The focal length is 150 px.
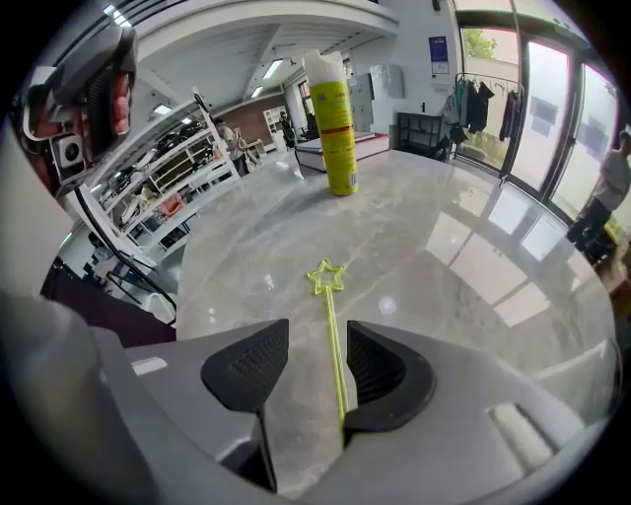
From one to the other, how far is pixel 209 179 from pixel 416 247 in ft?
10.495

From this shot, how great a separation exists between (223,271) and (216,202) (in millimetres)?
366

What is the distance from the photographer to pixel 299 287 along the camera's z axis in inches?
6.59

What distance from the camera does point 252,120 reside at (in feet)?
14.965

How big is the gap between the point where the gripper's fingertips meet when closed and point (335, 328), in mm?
40

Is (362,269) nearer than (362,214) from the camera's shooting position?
Yes

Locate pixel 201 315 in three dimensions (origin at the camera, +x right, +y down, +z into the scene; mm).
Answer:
(-159, 92, 165)

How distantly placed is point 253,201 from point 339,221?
24.7 centimetres

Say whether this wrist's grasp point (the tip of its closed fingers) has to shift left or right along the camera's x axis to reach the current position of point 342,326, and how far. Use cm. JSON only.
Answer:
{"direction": "right", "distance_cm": 3.1}

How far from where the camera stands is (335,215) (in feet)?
0.789

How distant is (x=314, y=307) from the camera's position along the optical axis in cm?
14.8

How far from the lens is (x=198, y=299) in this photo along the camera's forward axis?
7.21 inches

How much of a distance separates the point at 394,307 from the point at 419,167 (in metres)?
0.371

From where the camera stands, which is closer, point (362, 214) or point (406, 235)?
point (406, 235)

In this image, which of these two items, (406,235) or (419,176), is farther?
(419,176)

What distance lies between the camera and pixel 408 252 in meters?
0.165

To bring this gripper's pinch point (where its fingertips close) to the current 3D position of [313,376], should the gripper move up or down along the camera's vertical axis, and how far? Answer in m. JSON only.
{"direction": "down", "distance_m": 0.057}

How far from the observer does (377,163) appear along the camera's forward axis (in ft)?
1.179

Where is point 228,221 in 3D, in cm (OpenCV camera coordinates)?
(-21.0, -6.4, 31.9)

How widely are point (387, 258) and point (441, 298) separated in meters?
0.072

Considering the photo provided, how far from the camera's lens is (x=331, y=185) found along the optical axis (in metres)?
0.273

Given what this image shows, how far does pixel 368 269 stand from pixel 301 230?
122mm

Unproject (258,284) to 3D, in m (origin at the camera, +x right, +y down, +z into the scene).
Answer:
(-0.075, 0.046, 0.182)

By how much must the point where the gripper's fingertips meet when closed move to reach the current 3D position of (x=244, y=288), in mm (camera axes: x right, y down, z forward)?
(-89, 0, 75)

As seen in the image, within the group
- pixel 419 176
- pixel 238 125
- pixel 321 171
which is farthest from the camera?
pixel 238 125

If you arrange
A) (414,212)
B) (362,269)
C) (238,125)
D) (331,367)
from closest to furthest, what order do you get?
1. (331,367)
2. (362,269)
3. (414,212)
4. (238,125)

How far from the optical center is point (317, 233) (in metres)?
0.221
